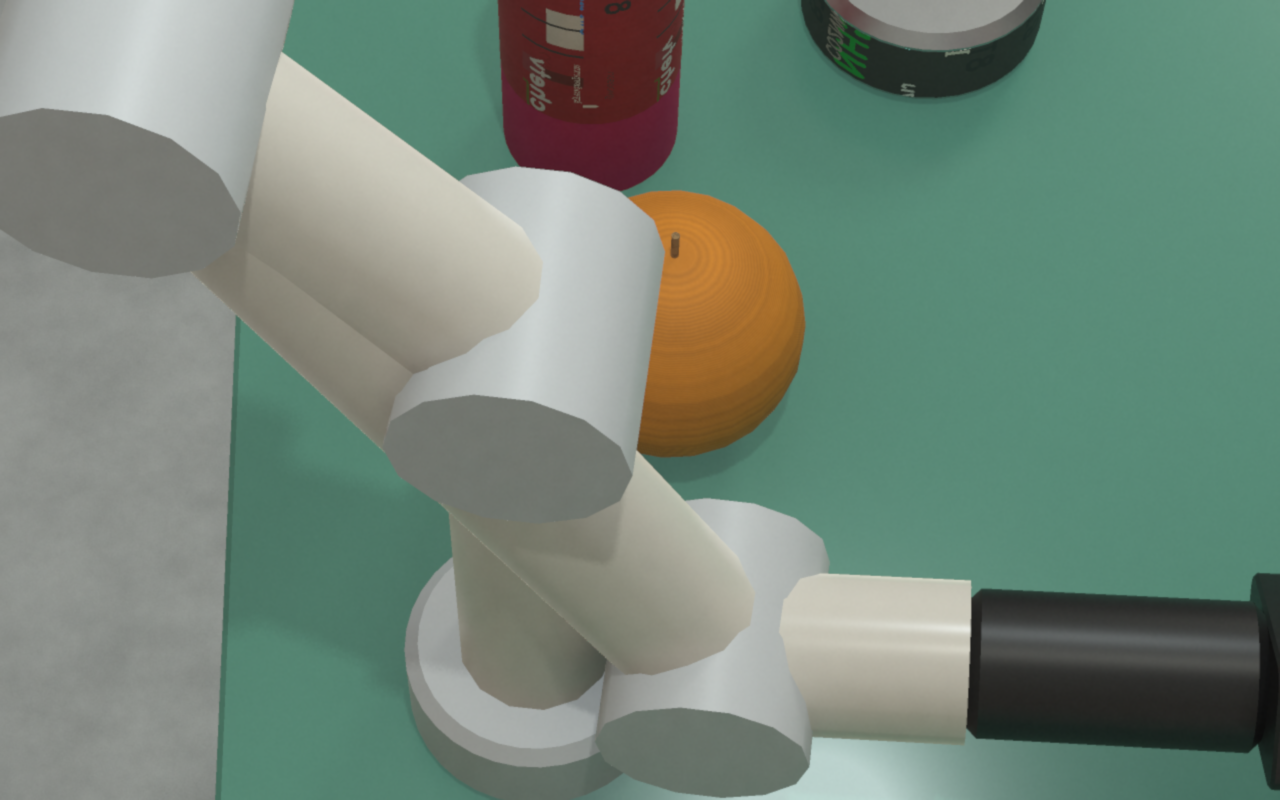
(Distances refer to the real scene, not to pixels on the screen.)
Any idea how far pixel x=1081, y=626 is from pixel x=740, y=322?
about 5.7 in
Which is farther from the spot the photo was taken from, pixel x=719, y=703 or pixel x=787, y=470?
pixel x=787, y=470
Depth reading at pixel x=740, y=322?
about 30.8 in
How far away from the viewer does pixel x=34, y=48 sit?
about 20.7 in
Does pixel x=260, y=295 or pixel x=1081, y=626 sit farther from the camera?
pixel x=1081, y=626
How far is pixel x=1062, y=624 from where the picture was taken?
about 27.8 in
